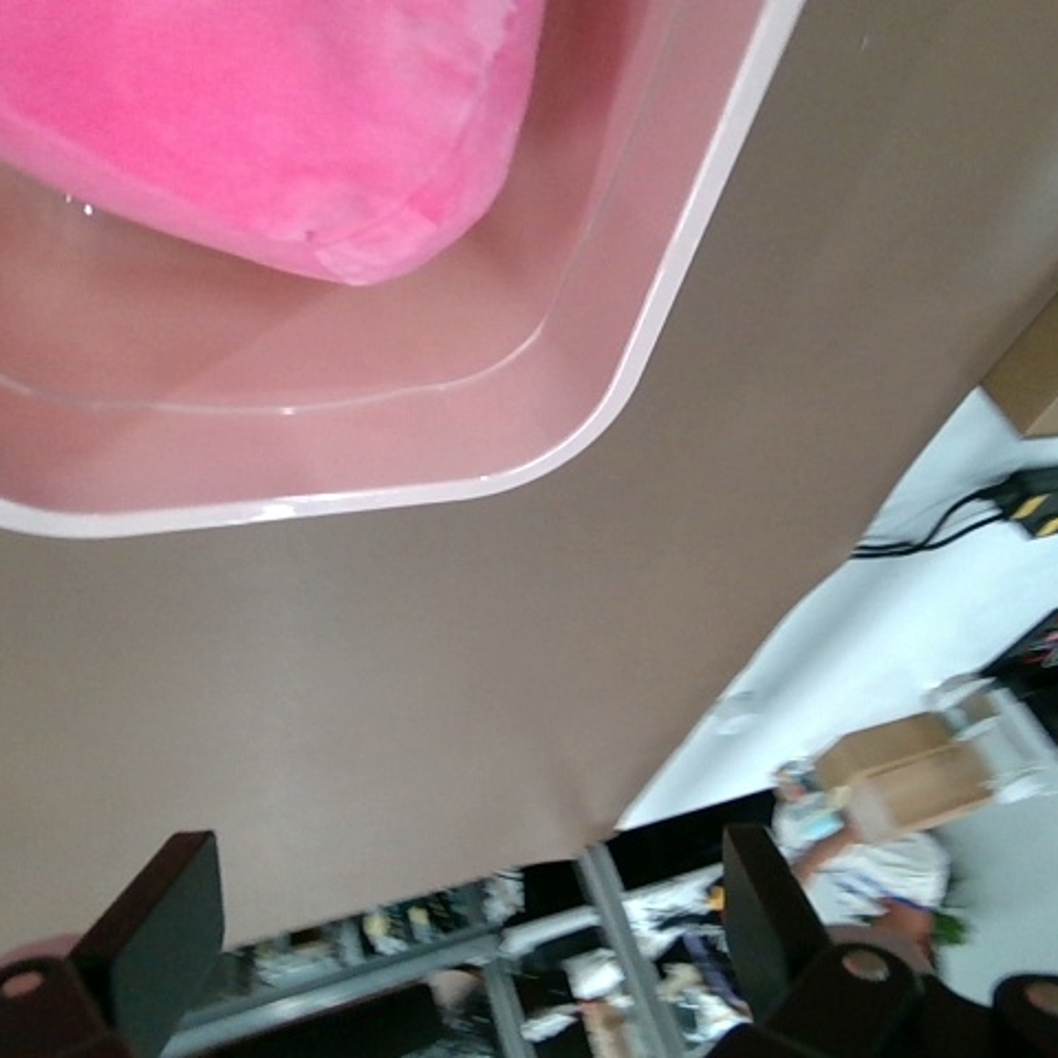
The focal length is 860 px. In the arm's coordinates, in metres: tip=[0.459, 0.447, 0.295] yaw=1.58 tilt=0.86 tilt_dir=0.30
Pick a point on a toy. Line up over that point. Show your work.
Toy: pixel (241, 124)
Spot straight below the gripper: (279, 210)
Gap right in the image ≈ -0.005 m
Gap up in the image ≈ 0.029 m
Image right, in the arm's axes = (cos(yaw), sin(yaw)) = (cos(1.58), sin(1.58)) = (-0.009, 1.000)
Image up, in the arm's axes = (-sin(yaw), cos(yaw)) = (-1.000, -0.009)
Move = gap right * image right + gap up * image up = -0.005 * (-0.009, 1.000) + 0.029 * (-1.000, -0.009) = (-0.029, -0.005) m
New position = tip + move = (0.459, 0.447) + (-0.029, -0.005) = (0.430, 0.442) m
Distance to move = sqrt((-0.029)^2 + (-0.005)^2) = 0.029 m
Lined up before the move (within 0.02 m)? 0.029 >= 0.02, so no
